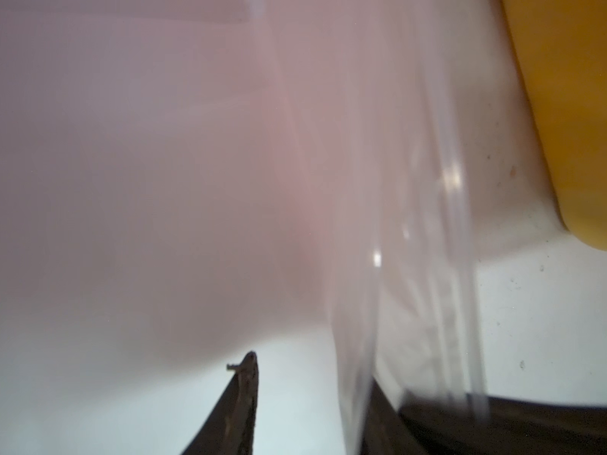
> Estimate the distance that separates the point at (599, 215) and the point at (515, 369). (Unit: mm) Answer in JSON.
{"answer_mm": 115}
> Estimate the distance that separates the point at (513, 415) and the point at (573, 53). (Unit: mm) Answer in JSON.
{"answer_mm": 182}
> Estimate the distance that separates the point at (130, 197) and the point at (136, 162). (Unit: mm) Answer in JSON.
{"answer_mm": 13}
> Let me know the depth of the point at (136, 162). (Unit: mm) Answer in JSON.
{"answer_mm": 97}
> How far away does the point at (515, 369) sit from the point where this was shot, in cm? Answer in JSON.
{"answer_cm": 18.9}
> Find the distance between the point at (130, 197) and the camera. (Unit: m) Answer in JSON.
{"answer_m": 0.097}
